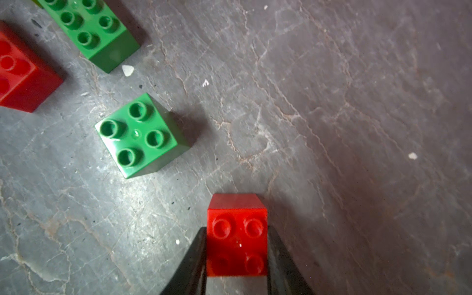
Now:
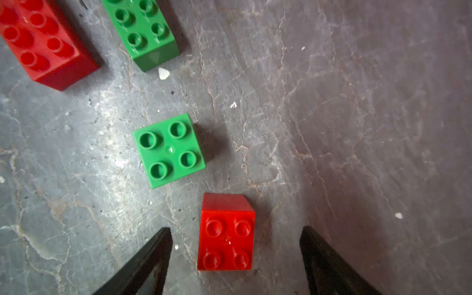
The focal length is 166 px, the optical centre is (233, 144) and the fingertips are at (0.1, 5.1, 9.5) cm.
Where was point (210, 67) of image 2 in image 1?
[173, 51]
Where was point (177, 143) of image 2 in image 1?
[141, 125]
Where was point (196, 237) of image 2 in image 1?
[195, 227]
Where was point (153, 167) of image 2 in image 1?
[120, 154]
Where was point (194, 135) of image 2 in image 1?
[159, 114]
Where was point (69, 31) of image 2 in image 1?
[25, 50]
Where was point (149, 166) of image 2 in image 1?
[116, 154]
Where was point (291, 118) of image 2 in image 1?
[269, 81]
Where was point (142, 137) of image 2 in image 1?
[103, 126]
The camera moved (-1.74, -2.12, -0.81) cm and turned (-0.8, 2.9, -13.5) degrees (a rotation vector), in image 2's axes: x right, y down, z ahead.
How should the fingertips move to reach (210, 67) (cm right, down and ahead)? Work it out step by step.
In image 1: (173, 51)
Lens distortion: small
With the camera's turn undone = (173, 51) rotated by (0.8, -2.9, 13.5) degrees = (187, 34)
Shift in y = 34 - 67 = -33 px
Pixels from centre = 34 - 144 = -110 px
Depth = (focal length · move down - pixels from centre · move ahead) / shift = (166 · (-2.12) - (-110) · (-0.81)) / (-33) = (-351.92 - 89.1) / (-33) = -441.02 / (-33) = 13.4 cm
Right of the camera ≈ -1.9 cm
Down from the camera ≈ -5.8 cm
From the fingertips = (right, down, depth) - fingertips = (-1.9, -5.8, 13.4) - (0.1, 5.1, 9.5) = (-2.0, -10.9, 3.9) cm
Would closing now pinch that exact spot? no
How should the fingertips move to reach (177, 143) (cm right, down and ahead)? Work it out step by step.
In image 1: (141, 125)
Lens distortion: small
With the camera's turn undone = (141, 125) rotated by (0.8, -2.9, 13.5) degrees = (137, 99)
Shift in y = 99 - 143 = -44 px
Pixels from centre = 99 - 144 = -45 px
Depth = (focal length · move down - pixels from centre · move ahead) / shift = (166 · (-2.12) - (-45) · (-0.81)) / (-44) = (-351.92 - 36.45) / (-44) = -388.37 / (-44) = 8.8 cm
Right of the camera = (x - centre x) · depth / focal length = (177 - 233) · 8.8 / 166 = -3.0 cm
Down from the camera = (y - centre y) · depth / focal length = (143 - 144) · 8.8 / 166 = -0.1 cm
From the fingertips = (right, down, depth) - fingertips = (-3.0, -0.1, 8.8) - (0.1, 5.1, 9.5) = (-3.1, -5.2, -0.7) cm
Would closing now pinch that exact spot? no
